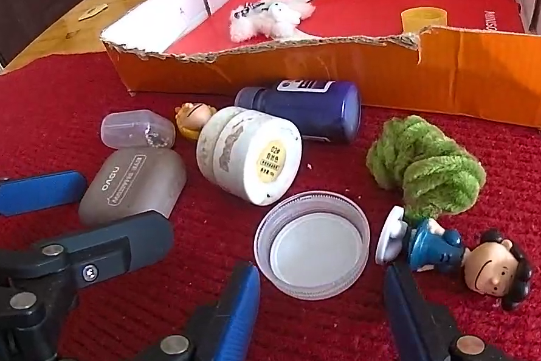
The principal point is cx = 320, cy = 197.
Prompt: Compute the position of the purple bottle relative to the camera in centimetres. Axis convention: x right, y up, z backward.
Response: -0.4, 3.2, -15.9

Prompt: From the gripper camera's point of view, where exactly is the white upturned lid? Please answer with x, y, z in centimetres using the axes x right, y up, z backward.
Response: -0.2, -2.5, -13.5

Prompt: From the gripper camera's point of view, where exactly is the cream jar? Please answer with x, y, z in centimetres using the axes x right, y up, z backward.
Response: -2.6, 0.9, -13.4

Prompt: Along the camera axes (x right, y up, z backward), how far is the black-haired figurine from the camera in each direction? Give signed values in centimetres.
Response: 4.7, -2.6, -11.0

